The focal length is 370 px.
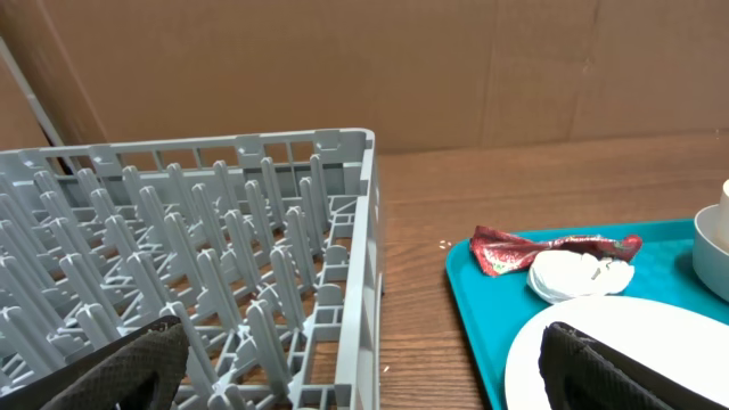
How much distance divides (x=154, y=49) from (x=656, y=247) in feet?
2.229

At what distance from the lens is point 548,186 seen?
487 millimetres

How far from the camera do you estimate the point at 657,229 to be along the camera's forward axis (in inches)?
14.64

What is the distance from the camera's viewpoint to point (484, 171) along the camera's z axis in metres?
0.537

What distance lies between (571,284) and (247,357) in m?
0.253

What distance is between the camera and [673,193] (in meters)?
0.449

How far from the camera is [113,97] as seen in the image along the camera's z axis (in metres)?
0.575

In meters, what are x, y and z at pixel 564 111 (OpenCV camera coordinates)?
(0.314, -0.151, 0.582)

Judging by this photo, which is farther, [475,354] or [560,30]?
[560,30]

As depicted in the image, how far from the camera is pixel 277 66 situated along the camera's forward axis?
54.8 cm

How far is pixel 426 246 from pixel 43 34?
61.6 cm

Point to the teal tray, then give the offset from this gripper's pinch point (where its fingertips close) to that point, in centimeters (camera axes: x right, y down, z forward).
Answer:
(478, 330), offset (9.0, 6.5, 19.7)

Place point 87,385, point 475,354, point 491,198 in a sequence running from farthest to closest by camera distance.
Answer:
point 491,198 → point 475,354 → point 87,385

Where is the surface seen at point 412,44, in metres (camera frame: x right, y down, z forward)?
(0.068, -0.232, 0.530)

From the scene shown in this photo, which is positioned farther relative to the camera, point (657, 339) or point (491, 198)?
point (491, 198)

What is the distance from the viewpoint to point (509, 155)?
22.65 inches

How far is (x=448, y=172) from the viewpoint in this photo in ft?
1.785

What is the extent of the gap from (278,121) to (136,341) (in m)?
0.550
